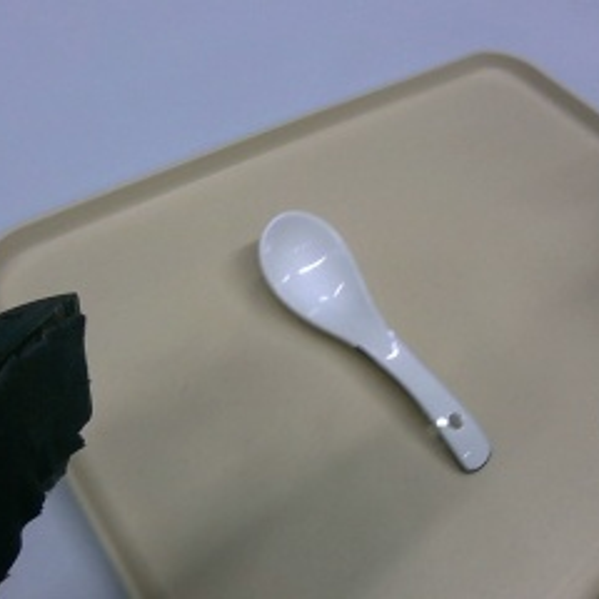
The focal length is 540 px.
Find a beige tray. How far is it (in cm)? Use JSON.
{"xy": [268, 482], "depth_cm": 20.6}
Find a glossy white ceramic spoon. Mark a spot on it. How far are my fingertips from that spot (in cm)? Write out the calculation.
Where the fingertips would meet: pixel (343, 336), depth ≈ 11.4 cm
Glossy white ceramic spoon: pixel (310, 268), depth ≈ 24.8 cm
Forward = object depth − fingertip depth = 24.8 − 11.4 = 13.4 cm
Right of the fingertips ≈ -0.3 cm
Down from the fingertips ≈ -2.2 cm
Straight-line distance = √(forward² + right² + down²) = √(13.4² + (-0.3)² + (-2.2)²) = 13.6 cm
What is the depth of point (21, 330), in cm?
7.4
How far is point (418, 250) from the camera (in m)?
0.28
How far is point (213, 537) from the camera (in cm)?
19.2
